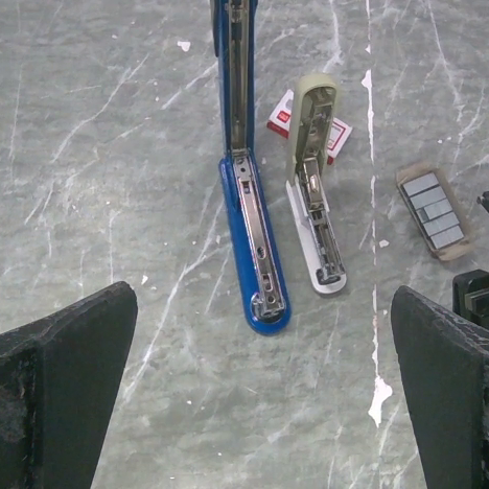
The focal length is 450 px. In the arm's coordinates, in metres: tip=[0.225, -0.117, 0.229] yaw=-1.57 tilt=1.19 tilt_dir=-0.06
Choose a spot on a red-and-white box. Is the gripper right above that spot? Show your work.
Red-and-white box: pixel (279, 120)
Going straight down, the gripper lands at: (224, 342)
Error right in the picture ≈ 0.038 m
Error up in the picture ≈ 0.191 m
Picture right, in the arm's axes = (cos(yaw), sin(yaw)) = (cos(-1.57), sin(-1.57)) = (0.001, -1.000)
Picture up, in the arm's axes = (-sin(yaw), cos(yaw)) = (1.000, 0.001)
Move = error right · picture right + error up · picture up = 0.038 · (0.001, -1.000) + 0.191 · (1.000, 0.001) = (0.191, -0.038) m
Goal = tip + move = (0.225, -0.117) + (0.191, -0.038) = (0.416, -0.155) m
Length of the move = √(0.191² + (-0.038)²) = 0.195 m
Lined up (within 0.02 m)? 0.195 ≥ 0.02, so no
